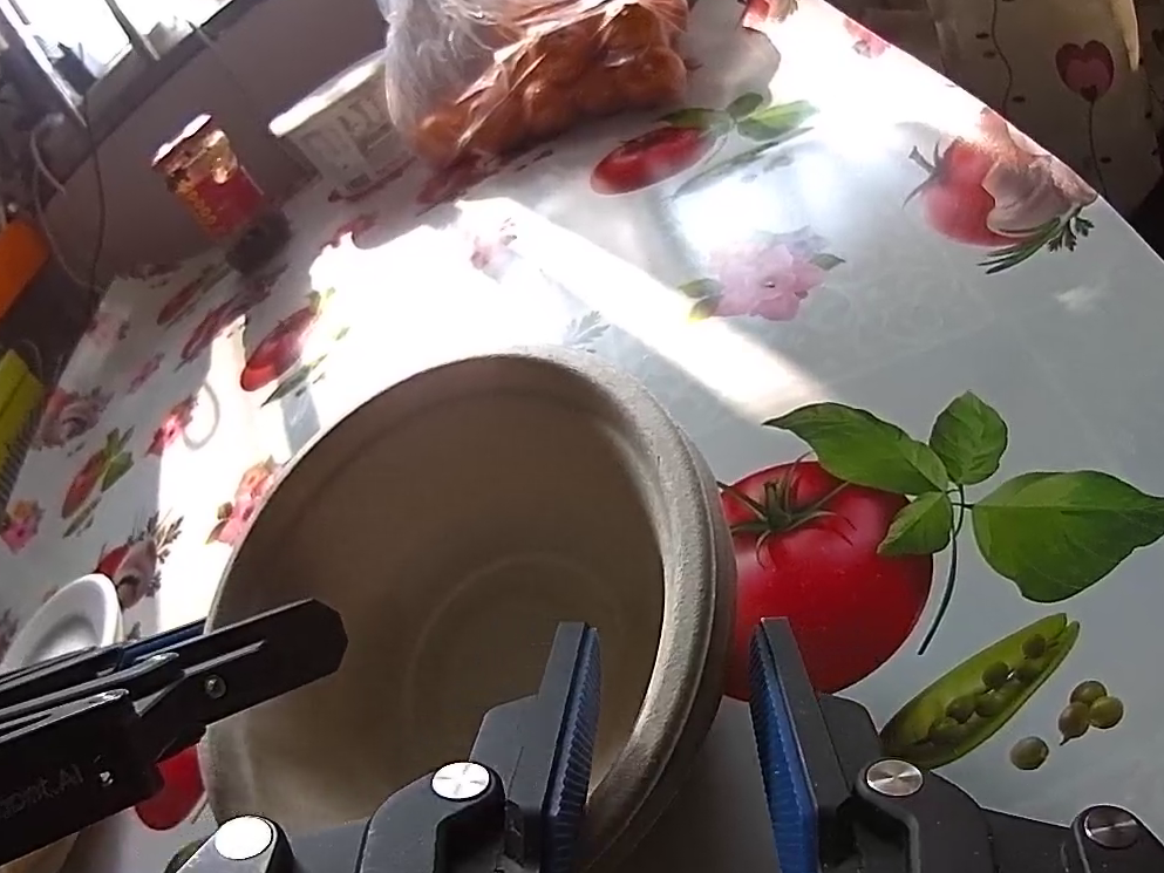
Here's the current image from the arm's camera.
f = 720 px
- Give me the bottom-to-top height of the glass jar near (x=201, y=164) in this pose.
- 12.9 cm
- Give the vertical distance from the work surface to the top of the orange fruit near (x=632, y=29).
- 5.6 cm
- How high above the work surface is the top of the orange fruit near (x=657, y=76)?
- 2.8 cm
